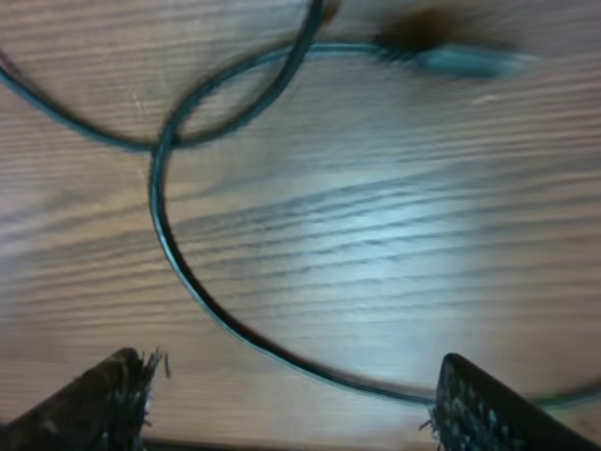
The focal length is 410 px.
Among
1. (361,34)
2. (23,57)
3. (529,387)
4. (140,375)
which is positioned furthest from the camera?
(529,387)

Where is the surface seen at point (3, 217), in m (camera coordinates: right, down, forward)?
(-0.140, -0.004, 0.189)

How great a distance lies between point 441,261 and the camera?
16.3 centimetres

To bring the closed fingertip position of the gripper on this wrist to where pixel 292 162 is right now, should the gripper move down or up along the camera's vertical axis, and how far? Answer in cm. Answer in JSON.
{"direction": "up", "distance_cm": 5.7}

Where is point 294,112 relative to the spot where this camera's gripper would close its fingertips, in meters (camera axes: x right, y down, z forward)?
(-0.001, -0.073, 0.042)

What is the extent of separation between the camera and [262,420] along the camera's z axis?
25.4 centimetres

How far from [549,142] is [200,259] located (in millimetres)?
142

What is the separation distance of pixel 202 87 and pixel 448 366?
113 millimetres

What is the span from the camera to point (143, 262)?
0.626 ft

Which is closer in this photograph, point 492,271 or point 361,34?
point 361,34

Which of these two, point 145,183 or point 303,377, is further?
point 303,377

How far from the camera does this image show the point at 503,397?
7.0 cm

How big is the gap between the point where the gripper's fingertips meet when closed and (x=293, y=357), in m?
0.12

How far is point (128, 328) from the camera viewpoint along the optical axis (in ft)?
0.73

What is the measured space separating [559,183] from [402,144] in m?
0.05

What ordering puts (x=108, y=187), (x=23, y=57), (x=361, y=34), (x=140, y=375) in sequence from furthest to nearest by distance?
(x=108, y=187) > (x=23, y=57) > (x=361, y=34) > (x=140, y=375)

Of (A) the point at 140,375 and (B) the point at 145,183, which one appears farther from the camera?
(B) the point at 145,183

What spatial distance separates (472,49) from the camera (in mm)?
118

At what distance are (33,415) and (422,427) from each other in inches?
8.62

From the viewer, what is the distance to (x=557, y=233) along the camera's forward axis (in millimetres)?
147

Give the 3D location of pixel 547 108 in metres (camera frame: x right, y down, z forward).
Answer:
(0.076, -0.036, 0.124)

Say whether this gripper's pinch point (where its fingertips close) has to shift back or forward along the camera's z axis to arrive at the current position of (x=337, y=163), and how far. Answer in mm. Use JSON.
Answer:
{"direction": "forward", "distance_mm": 51}

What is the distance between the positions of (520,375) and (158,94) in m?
0.20

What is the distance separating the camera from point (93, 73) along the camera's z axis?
0.14 m

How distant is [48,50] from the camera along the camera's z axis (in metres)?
0.14

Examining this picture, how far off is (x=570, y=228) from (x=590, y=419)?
0.12m

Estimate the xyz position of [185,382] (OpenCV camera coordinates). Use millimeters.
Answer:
(-69, 94, 243)
